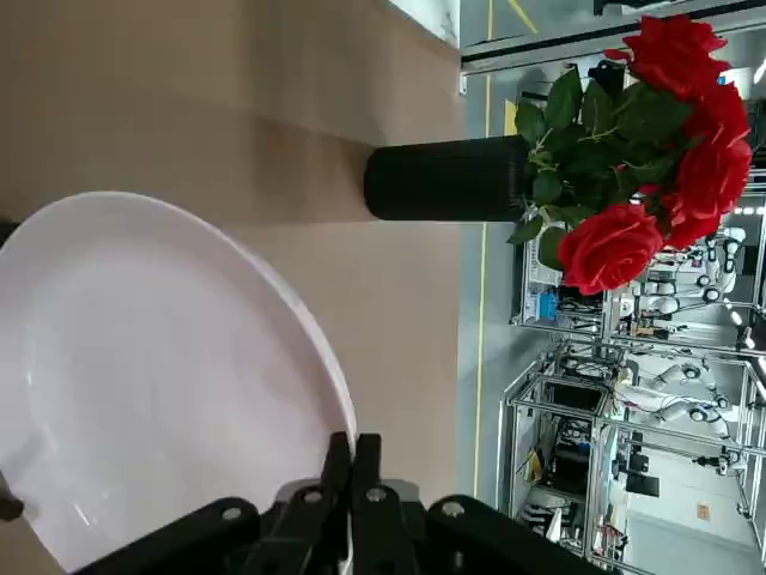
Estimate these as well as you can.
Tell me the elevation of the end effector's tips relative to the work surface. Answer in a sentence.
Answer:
The drop is 25.0 centimetres.
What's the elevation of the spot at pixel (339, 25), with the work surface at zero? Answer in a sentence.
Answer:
It's 0.0 centimetres up.
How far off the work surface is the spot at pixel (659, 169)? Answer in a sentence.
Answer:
Its height is 32.0 centimetres.
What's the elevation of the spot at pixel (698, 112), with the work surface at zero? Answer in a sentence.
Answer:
It's 34.6 centimetres up.
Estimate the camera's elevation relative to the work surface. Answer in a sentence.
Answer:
The camera is at 33.4 centimetres.
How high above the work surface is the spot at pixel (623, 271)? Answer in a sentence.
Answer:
It's 29.8 centimetres up.
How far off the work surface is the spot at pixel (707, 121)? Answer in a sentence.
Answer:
It's 35.3 centimetres up.
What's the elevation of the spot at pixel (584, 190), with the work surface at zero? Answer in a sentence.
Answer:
It's 25.1 centimetres up.
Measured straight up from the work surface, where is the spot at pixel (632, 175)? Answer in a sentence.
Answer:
It's 29.7 centimetres up.
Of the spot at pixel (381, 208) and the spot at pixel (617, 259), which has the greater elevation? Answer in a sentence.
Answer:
It's the spot at pixel (617, 259).
